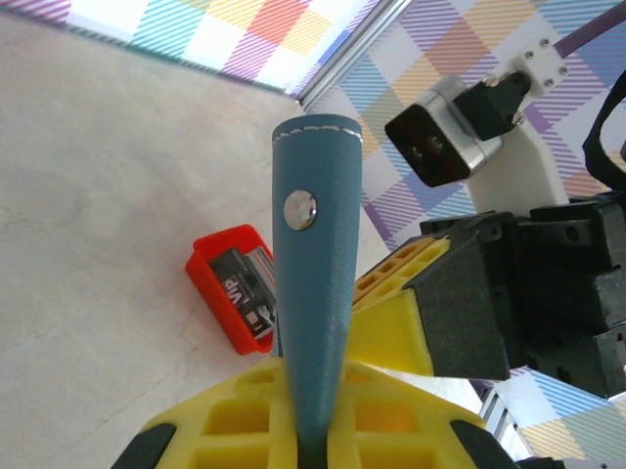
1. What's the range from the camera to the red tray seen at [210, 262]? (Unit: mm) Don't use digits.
Three hundred ninety millimetres
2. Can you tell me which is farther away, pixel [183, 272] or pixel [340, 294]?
Pixel [183, 272]
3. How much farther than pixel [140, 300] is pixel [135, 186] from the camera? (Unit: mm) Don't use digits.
Sixty-eight millimetres
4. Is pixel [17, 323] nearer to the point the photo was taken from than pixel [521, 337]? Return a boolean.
False
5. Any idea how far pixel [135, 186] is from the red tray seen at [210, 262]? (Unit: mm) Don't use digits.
One hundred twenty-seven millimetres
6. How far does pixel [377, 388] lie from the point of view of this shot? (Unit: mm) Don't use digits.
Seventy-four millimetres
